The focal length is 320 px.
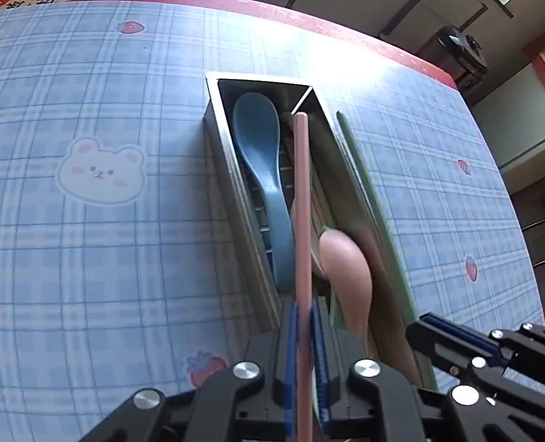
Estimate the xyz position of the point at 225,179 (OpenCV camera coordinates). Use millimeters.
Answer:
(-32, -28, 210)

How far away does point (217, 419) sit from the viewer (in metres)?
0.057

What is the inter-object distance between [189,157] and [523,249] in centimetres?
48.6

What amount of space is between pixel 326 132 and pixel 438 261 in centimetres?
17.4

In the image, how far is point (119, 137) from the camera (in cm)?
20.9

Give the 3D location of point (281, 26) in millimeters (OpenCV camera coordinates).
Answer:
(6, -242, 341)

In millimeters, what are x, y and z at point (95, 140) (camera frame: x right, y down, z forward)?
(-130, -59, 200)

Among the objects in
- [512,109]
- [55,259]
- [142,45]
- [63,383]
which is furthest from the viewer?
[512,109]

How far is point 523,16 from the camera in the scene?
38.16 inches

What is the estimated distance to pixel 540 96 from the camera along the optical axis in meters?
1.109

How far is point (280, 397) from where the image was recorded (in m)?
0.069

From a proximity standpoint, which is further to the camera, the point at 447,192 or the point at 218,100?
the point at 447,192

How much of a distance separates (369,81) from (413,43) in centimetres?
124.5

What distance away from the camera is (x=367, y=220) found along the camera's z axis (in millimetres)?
214

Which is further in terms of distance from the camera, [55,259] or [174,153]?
[174,153]

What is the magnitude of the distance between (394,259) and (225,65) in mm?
230

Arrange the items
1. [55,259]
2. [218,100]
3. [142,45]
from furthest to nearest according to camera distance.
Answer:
1. [142,45]
2. [218,100]
3. [55,259]

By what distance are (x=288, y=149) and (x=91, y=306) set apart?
0.191m

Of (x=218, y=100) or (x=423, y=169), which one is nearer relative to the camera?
(x=218, y=100)

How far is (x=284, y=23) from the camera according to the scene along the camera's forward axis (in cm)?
34.8

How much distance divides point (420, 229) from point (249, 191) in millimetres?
180

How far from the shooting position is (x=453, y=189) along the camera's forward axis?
0.348 metres

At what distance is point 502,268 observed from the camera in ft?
1.105
